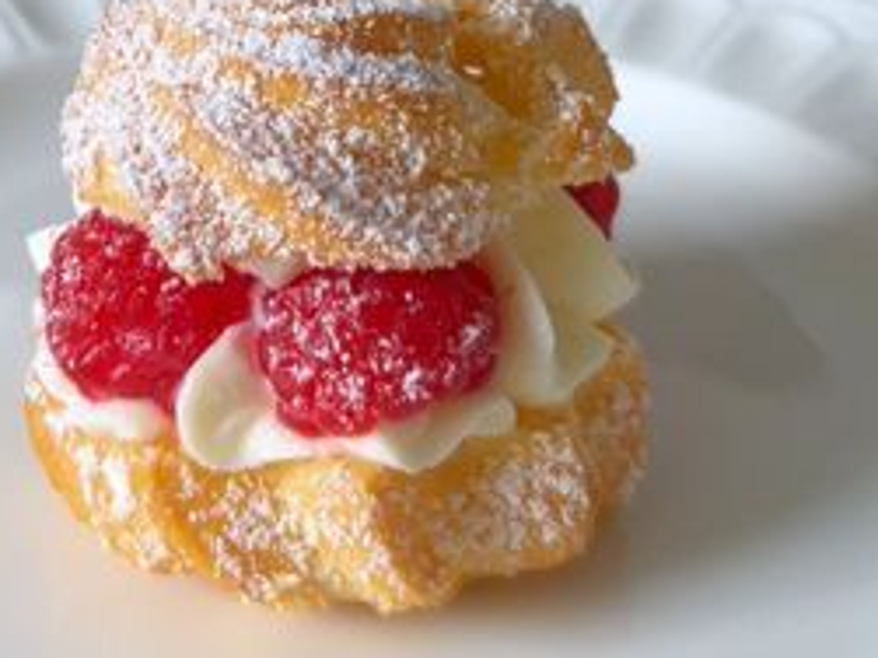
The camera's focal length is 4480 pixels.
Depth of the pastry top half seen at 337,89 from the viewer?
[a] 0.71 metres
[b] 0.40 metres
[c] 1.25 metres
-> b
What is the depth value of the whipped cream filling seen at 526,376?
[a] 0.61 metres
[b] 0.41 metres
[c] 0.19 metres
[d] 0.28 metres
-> b
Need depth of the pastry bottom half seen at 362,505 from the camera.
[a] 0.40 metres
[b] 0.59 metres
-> a
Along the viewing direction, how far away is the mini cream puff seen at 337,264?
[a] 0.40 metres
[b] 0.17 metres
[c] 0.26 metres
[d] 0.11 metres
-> a
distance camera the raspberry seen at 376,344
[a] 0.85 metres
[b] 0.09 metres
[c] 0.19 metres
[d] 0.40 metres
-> d
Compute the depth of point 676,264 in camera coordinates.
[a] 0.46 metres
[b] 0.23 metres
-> a
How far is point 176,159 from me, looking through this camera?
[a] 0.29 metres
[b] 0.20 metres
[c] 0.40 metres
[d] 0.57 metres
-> c
